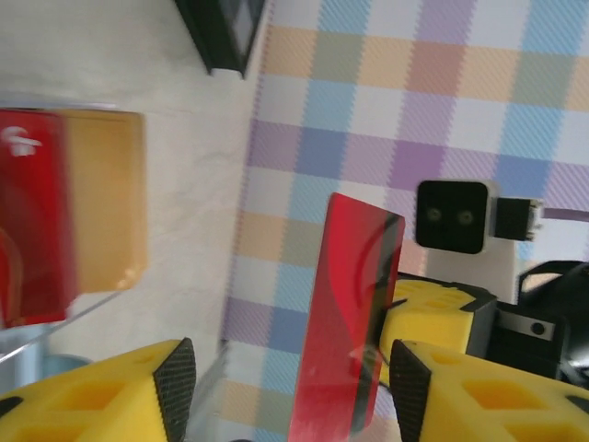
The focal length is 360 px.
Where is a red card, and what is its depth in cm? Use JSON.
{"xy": [38, 275], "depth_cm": 15.0}
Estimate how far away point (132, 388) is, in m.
0.07
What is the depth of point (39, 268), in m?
0.15
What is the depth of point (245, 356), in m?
0.73
